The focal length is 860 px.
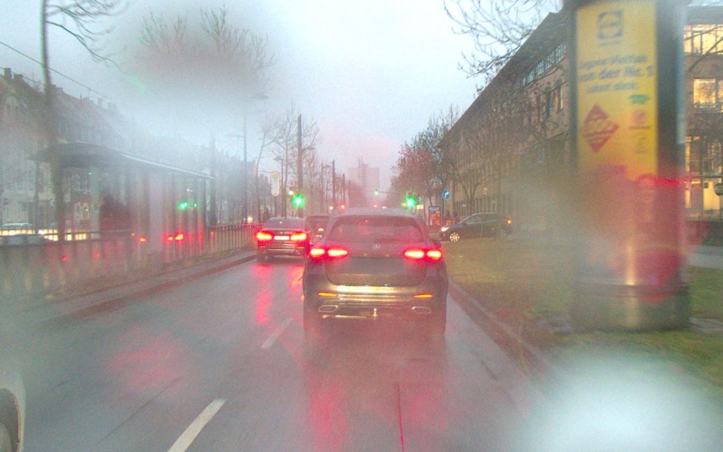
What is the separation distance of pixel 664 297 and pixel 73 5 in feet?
36.5

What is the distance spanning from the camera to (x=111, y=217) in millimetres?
18930

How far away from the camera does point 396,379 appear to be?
10214 millimetres

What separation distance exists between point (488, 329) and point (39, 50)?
1009cm

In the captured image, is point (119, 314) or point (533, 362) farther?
point (119, 314)

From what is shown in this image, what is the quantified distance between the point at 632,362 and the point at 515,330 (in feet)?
9.72

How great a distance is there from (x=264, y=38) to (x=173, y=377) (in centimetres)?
2316

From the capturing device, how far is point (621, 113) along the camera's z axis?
34.9ft

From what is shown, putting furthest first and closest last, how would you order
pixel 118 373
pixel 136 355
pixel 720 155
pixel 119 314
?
pixel 720 155, pixel 119 314, pixel 136 355, pixel 118 373

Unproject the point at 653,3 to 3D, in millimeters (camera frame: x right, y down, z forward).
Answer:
(3591, -2612, 10510)

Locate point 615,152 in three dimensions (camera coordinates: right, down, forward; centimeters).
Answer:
(316, -87, 1065)

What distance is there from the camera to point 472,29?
64.5 feet

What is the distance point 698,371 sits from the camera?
7424mm

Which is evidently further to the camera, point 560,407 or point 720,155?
point 720,155

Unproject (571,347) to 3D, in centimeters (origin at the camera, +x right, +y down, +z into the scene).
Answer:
(223, 123, 911)

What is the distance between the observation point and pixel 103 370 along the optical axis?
8503 millimetres

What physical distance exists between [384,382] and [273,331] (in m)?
1.42

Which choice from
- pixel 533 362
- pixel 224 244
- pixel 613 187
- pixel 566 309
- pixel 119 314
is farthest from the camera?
pixel 224 244

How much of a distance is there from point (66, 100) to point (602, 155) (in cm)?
998

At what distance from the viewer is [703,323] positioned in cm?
1098

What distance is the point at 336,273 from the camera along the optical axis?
10.3 m

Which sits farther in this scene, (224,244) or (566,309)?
(224,244)

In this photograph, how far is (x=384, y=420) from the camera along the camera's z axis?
1008 cm
